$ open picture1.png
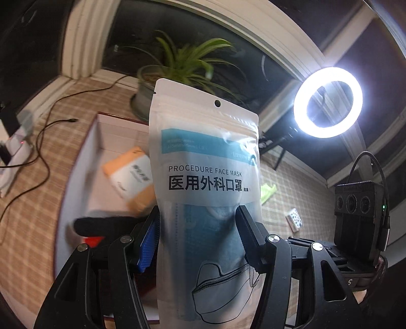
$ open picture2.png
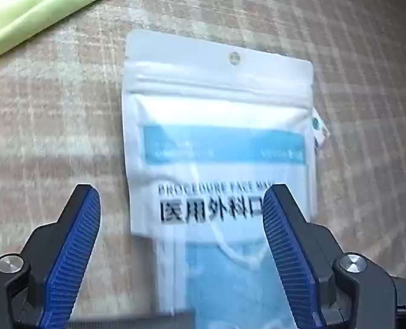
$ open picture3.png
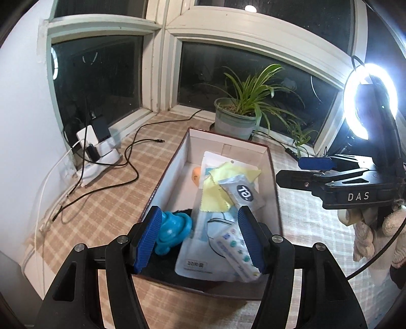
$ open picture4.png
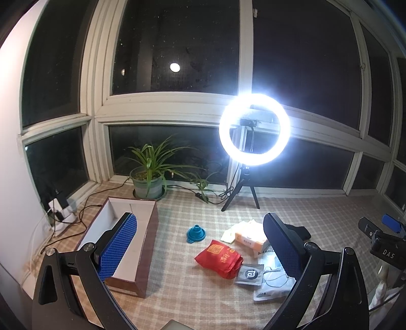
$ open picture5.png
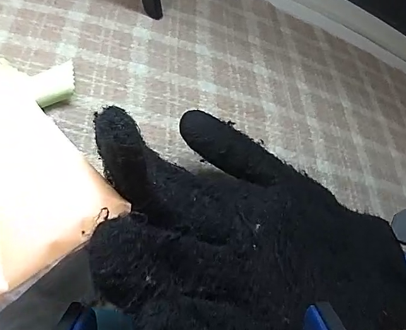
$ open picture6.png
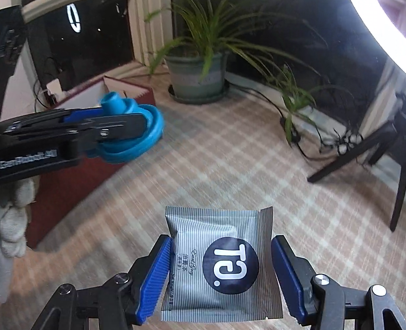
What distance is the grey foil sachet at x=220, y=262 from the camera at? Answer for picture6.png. That's 10.8 cm.
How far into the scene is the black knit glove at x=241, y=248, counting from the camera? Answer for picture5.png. 13.6 cm from the camera.
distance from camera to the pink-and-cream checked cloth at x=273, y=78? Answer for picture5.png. Somewhere near 29.8 cm.
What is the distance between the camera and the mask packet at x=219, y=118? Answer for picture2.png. Depth: 18.7 cm.
